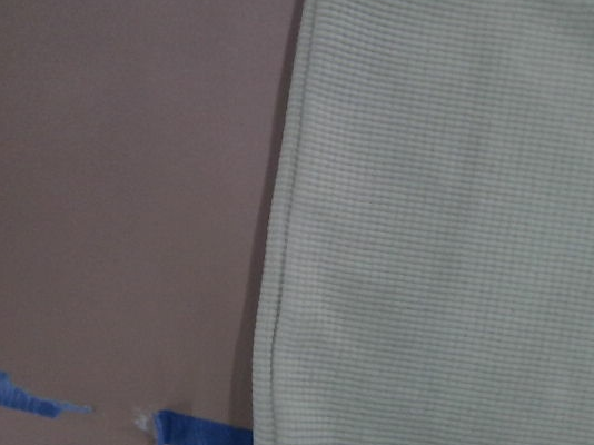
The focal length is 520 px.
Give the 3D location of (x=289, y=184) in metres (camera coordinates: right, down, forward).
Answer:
(-0.002, -0.011, 0.150)

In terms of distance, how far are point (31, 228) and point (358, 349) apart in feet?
0.34

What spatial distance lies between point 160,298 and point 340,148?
0.07m

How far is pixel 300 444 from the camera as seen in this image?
14.7 cm

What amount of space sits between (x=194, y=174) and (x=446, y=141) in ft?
0.25

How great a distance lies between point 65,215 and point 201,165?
4.3 cm

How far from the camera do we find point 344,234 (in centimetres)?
15.3

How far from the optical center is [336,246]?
0.15m

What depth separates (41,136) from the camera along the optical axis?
5.94 inches

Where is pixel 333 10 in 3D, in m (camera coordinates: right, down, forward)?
(0.010, -0.061, 0.153)

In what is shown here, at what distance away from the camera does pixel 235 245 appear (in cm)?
15.3

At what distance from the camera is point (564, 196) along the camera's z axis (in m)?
0.16

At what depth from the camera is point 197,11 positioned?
0.503ft

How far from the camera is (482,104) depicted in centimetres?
15.7

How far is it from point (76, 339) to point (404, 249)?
0.10 m

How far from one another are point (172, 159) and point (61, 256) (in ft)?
0.14

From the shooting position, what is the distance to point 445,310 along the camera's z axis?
0.15m

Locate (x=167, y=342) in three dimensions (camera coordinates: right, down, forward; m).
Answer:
(-0.038, 0.036, 0.152)
